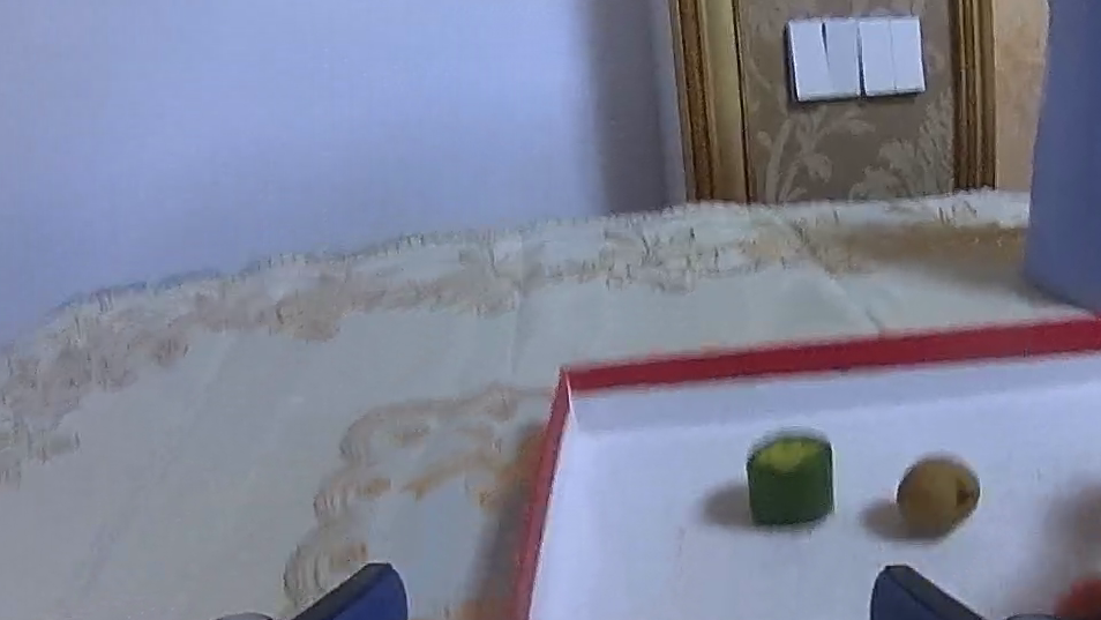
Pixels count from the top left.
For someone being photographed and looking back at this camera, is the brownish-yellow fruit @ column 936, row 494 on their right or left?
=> left
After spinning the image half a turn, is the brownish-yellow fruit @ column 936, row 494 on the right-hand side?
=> no
